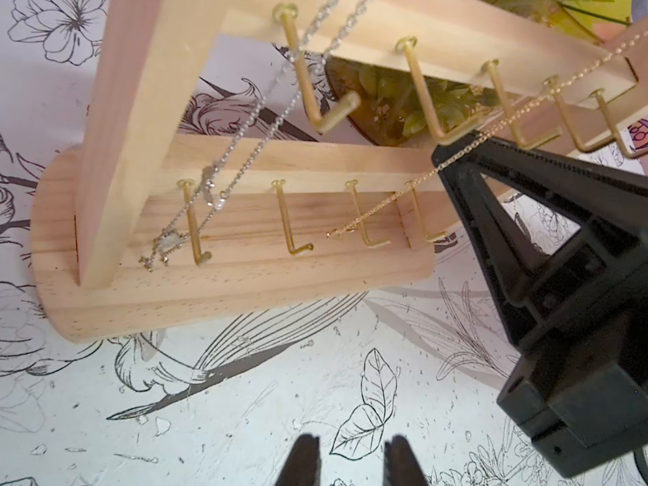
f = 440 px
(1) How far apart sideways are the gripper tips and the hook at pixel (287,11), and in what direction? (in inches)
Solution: 0.6 inches to the left
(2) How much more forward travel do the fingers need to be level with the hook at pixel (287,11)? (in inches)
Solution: about 2.0 inches
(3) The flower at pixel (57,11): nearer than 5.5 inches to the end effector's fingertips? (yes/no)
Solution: no
